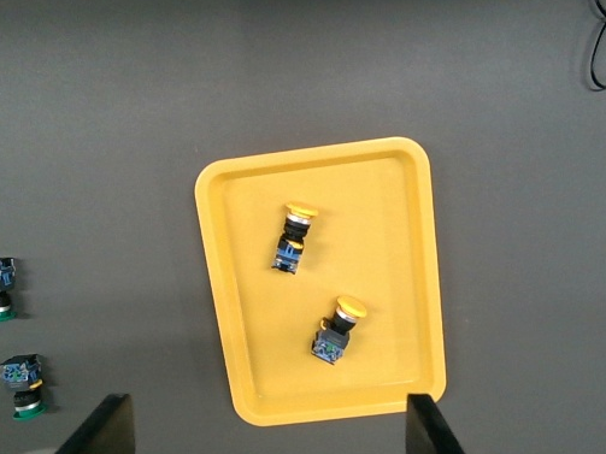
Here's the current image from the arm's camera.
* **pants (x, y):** Not in view.
* **pixel (33, 65) camera distance (centimeters):** 54
* **pixel of the yellow tray:** (396, 222)
